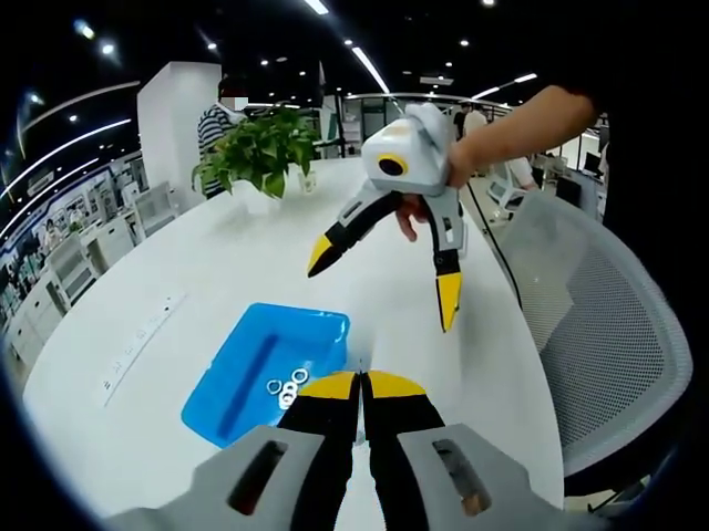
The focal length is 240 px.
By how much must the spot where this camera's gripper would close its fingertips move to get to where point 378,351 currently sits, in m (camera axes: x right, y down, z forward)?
(0.018, 0.039, 0.141)

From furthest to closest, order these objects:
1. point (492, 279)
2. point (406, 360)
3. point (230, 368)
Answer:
point (492, 279) > point (406, 360) > point (230, 368)

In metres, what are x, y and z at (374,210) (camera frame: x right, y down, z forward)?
(0.017, -0.060, 0.245)

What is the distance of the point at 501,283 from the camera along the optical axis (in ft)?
1.110

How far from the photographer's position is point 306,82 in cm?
385.7

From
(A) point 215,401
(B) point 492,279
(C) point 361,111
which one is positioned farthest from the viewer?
(C) point 361,111

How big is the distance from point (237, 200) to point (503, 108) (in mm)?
6616

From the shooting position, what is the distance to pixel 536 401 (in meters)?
0.166

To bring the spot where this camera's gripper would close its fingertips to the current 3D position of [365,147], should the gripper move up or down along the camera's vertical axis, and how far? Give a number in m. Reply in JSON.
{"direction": "up", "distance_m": 0.165}

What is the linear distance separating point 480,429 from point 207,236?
75.4 cm

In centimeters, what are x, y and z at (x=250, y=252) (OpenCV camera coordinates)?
(-24.0, -3.1, 47.8)

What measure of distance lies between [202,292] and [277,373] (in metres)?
0.250

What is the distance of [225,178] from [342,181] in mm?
525

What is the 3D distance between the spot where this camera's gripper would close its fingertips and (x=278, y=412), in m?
0.142

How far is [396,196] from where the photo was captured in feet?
0.771

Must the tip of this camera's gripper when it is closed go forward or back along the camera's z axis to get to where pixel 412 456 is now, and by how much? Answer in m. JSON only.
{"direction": "back", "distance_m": 0.072}

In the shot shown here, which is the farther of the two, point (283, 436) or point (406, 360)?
point (406, 360)

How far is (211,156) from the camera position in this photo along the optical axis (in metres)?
0.532

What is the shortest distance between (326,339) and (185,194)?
126.26 inches

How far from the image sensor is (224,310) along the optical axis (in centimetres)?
32.3

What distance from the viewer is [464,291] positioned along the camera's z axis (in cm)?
33.2

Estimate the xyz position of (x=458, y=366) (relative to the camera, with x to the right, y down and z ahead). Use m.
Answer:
(0.109, 0.111, 0.226)

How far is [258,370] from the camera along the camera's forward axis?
23.3cm

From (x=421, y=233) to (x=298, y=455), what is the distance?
0.494 metres

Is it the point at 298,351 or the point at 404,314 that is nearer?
the point at 298,351

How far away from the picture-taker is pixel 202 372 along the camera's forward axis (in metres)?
0.225

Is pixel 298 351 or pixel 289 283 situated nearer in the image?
pixel 298 351
